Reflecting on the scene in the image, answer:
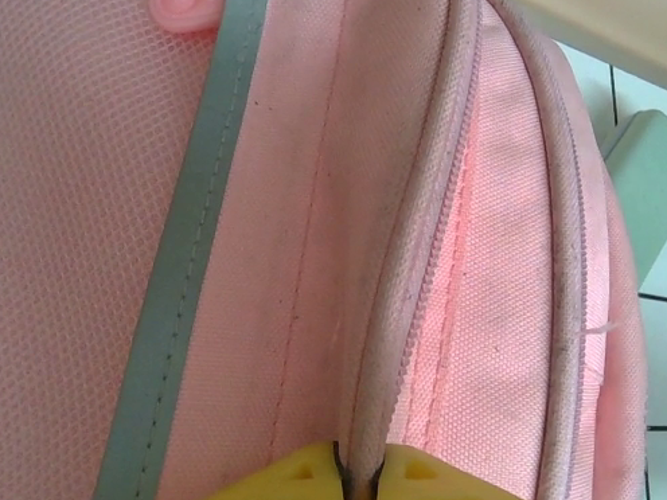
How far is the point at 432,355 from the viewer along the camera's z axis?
9.8 centimetres

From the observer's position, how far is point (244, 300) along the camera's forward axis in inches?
3.92

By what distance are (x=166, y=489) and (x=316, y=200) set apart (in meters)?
0.06

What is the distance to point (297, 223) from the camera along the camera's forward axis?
10.5 cm

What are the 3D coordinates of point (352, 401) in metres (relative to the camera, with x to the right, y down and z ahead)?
(0.003, 0.023, 0.081)

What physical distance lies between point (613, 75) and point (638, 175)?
4.87 inches

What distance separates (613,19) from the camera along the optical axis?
17.28 inches

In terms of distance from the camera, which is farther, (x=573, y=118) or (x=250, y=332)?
(x=573, y=118)

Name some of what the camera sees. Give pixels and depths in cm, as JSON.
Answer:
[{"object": "bag", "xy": [482, 293], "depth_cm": 10.4}]

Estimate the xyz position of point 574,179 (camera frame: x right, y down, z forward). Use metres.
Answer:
(0.052, -0.015, 0.113)

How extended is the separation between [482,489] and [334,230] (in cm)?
5.1

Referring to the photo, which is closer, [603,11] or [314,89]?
[314,89]

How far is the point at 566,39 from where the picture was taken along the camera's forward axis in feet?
1.43

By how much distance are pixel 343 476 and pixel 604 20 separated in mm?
478

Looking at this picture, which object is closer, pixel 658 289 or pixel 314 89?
pixel 314 89

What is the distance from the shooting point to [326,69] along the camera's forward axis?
0.11 metres

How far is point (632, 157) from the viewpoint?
377 millimetres

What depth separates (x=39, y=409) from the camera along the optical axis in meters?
0.09
